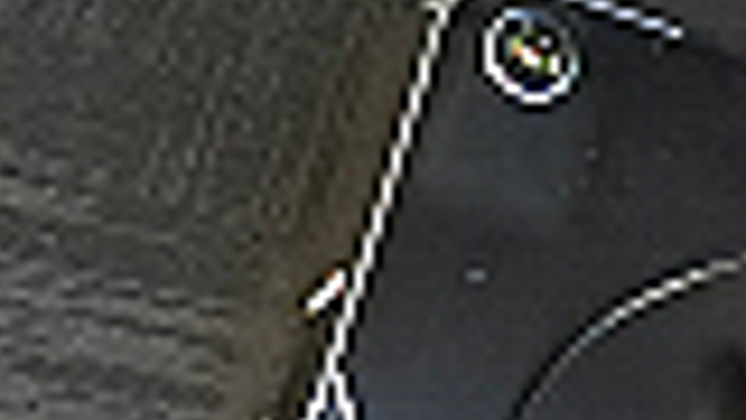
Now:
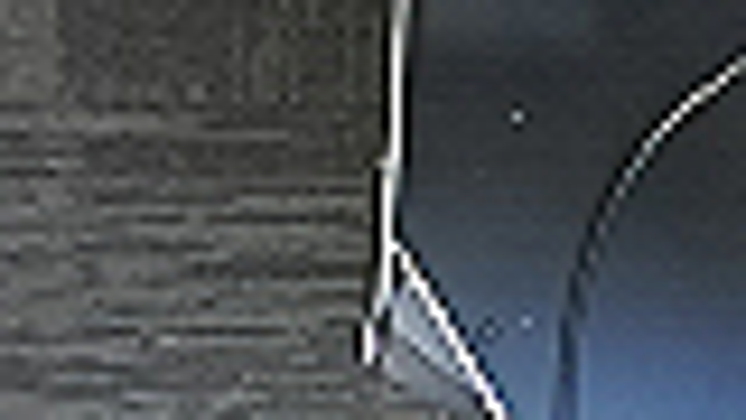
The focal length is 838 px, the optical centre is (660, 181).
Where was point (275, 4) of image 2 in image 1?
[208, 115]
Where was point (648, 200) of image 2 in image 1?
[577, 384]
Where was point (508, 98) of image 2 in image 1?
[472, 259]
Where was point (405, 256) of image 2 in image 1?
[341, 387]
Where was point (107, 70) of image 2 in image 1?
[8, 134]
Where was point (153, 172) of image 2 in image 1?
[18, 250]
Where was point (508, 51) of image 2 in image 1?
[483, 219]
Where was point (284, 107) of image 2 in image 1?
[186, 214]
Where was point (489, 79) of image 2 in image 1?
[461, 240]
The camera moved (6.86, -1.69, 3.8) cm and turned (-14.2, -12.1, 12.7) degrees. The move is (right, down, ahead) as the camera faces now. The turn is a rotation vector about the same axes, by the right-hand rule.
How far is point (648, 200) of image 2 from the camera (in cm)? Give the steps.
Match in image 1: (577, 384)
Lens distortion: small
With the camera's turn undone = (577, 384) rotated by (14.2, 12.1, -12.7) degrees = (777, 167)
Parallax in x = 777 - 648 = 129 px
Pixels from centre = 777 - 660 = 117 px
Depth = (focal length × move right - pixels from centre × move ahead) / parallax = (838 × 6.86 - 117 × 3.8) / 129 = (5748.68 - 444.6) / 129 = 5304.08 / 129 = 41.1 cm
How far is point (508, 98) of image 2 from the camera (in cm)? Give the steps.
Match in image 1: (472, 259)
Lens distortion: small
With the camera's turn undone = (472, 259) rotated by (14.2, 12.1, -12.7) degrees = (649, 71)
Parallax in x = 649 - 508 = 141 px
Pixels from centre = 649 - 660 = -11 px
Depth = (focal length × move right - pixels from centre × move ahead) / parallax = (838 × 6.86 - (-11) × 3.8) / 141 = (5748.68 - (-41.8)) / 141 = 5790.48 / 141 = 41.1 cm
